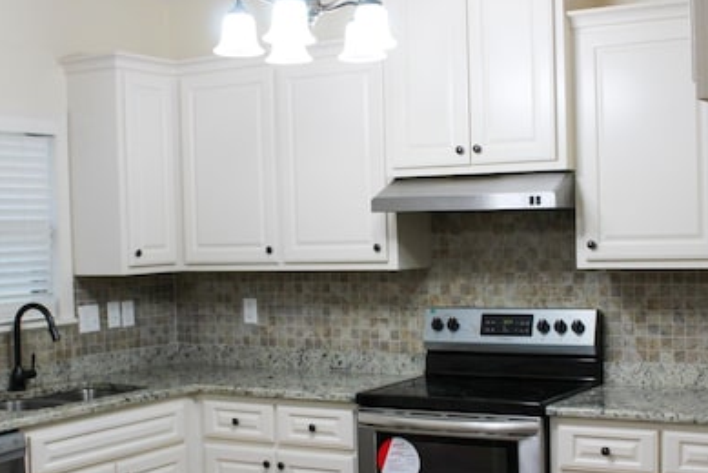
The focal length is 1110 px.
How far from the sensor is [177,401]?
14.2 ft

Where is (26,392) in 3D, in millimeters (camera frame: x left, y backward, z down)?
(1268, -4304, 603)

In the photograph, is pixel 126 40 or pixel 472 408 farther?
pixel 126 40

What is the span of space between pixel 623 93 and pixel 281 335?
6.25 ft

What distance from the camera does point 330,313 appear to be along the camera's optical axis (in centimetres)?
475

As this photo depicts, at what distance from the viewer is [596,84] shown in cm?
382

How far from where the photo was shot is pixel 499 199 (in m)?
3.81

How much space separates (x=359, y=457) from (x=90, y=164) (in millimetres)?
1665

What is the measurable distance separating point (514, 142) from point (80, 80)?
1839 millimetres

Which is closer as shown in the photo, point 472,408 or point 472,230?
point 472,408

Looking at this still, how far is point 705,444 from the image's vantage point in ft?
11.1

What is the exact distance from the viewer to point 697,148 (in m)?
3.65

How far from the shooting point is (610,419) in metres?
3.52

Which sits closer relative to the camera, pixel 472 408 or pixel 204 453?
pixel 472 408

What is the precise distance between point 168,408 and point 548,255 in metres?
1.58

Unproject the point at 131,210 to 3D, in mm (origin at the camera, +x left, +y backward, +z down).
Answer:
(907, -4556, -107)

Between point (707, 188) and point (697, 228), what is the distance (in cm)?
13

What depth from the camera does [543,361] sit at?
4156mm

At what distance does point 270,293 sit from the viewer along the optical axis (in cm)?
493

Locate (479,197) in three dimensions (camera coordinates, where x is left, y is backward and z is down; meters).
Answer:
(-0.44, -3.86, -0.14)

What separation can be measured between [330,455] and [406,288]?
81cm
